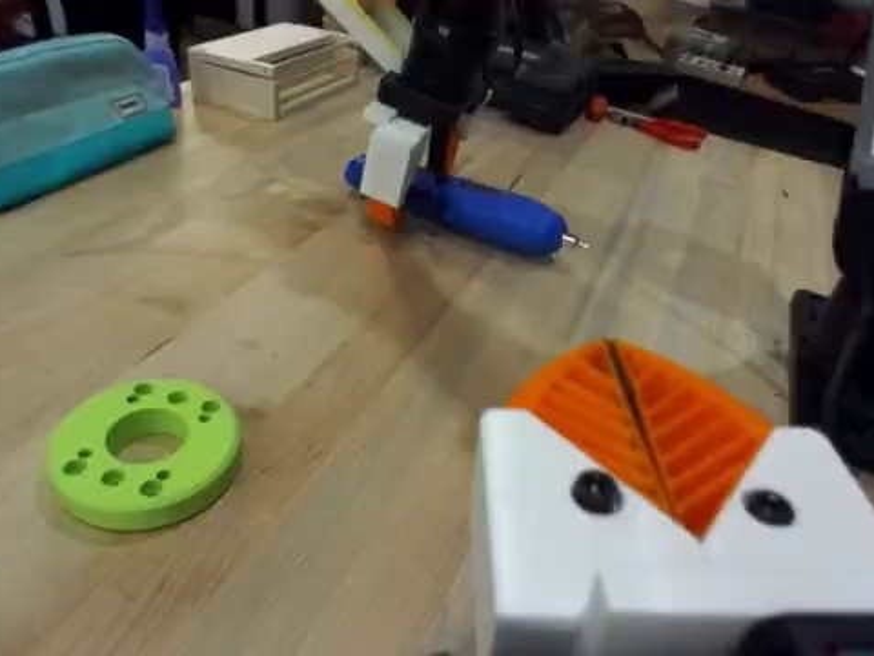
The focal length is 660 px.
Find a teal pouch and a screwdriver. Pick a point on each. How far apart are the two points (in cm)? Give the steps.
Teal pouch: at (46, 110), depth ≈ 54.5 cm
Screwdriver: at (499, 217), depth ≈ 55.0 cm
Gap across the image ≈ 38.3 cm
Depth gap = 55.0 − 54.5 = 0.5 cm
Total distance = √(gap across the image² + depth gap²) = √(38.3² + 0.5²) = 38.3 cm
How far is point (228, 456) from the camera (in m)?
0.335
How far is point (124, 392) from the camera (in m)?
0.356
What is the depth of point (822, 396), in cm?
44.9
